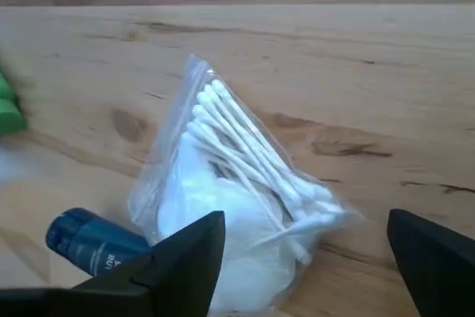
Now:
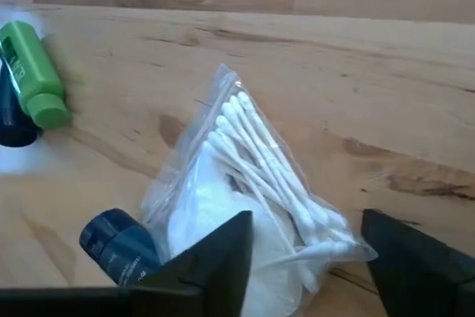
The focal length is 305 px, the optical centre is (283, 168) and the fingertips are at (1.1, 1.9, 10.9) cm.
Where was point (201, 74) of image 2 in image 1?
[145, 67]
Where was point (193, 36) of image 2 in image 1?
[131, 30]
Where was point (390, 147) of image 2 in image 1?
[310, 117]
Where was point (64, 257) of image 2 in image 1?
[38, 258]
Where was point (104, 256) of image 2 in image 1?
[71, 251]
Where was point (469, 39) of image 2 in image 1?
[363, 18]
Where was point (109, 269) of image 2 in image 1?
[79, 262]
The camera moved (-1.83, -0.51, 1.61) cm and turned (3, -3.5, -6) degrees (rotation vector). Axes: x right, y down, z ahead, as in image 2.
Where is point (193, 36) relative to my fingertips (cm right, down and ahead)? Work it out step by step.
Same point in image 1: (131, 30)
Lens distortion: small
Without the rotation = (131, 30) rotated by (-3, 3.5, 6) degrees = (170, 39)
Parallax in x = 170 − 193 = -23 px
Pixels from centre = 170 − 283 = -113 px
Depth = (focal length × move right − pixels from centre × move ahead) / parallax = (305 × (-1.83) − (-113) × 1.61) / (-23) = (-558.15 − (-181.93)) / (-23) = -376.22 / (-23) = 16.4 cm
Right of the camera = (x − centre x) × depth / focal length = (193 − 283) × 16.4 / 305 = -4.8 cm
Down from the camera = (y − centre y) × depth / focal length = (36 − 168) × 16.4 / 305 = -7.1 cm
From the fingertips = (right, down, depth) − fingertips = (-4.8, -7.1, 16.4) − (1.1, 1.9, 10.9) = (-5.9, -9.0, 5.5) cm
Would closing now pinch that exact spot? no
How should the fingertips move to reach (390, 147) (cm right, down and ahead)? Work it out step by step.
Same point in image 1: (310, 117)
Lens distortion: small
Without the rotation = (310, 117) rotated by (-3, 3.5, 6) degrees = (333, 137)
Parallax in x = 333 − 390 = -57 px
Pixels from centre = 333 − 283 = 50 px
Depth = (focal length × move right − pixels from centre × move ahead) / parallax = (305 × (-1.83) − 50 × 1.61) / (-57) = (-558.15 − 80.5) / (-57) = -638.65 / (-57) = 11.2 cm
Right of the camera = (x − centre x) × depth / focal length = (390 − 283) × 11.2 / 305 = 3.9 cm
Down from the camera = (y − centre y) × depth / focal length = (147 − 168) × 11.2 / 305 = -0.8 cm
From the fingertips = (right, down, depth) − fingertips = (3.9, -0.8, 11.2) − (1.1, 1.9, 10.9) = (2.8, -2.7, 0.3) cm
Would closing now pinch that exact spot? no
